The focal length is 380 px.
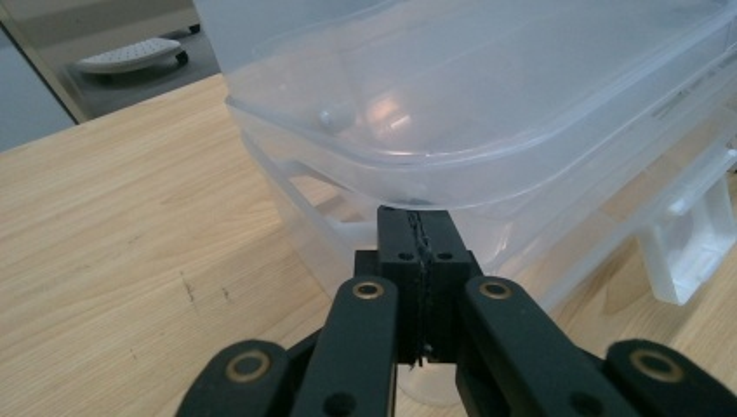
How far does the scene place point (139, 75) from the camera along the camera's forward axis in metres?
1.686

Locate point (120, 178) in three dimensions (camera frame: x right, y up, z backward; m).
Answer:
(-0.229, 0.028, -0.346)

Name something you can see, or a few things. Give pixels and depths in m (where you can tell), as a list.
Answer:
- box (522, 105)
- latch (694, 252): 0.202 m

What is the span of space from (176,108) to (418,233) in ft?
1.357

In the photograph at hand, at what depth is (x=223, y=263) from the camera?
0.915 feet

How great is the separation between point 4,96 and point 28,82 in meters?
0.071

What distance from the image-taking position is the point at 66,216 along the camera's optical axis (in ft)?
1.039

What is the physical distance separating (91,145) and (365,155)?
0.394 metres

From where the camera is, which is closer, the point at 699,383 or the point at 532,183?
the point at 699,383

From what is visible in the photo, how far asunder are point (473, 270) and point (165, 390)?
0.714ft

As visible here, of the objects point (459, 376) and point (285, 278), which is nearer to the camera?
point (459, 376)

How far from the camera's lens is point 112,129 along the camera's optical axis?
0.398 meters

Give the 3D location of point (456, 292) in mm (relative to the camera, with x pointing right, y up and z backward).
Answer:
(19, -18, -81)

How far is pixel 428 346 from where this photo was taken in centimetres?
8.4

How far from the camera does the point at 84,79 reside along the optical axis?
1.681 m

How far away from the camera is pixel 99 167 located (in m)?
0.357

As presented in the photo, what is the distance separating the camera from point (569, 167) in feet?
0.451
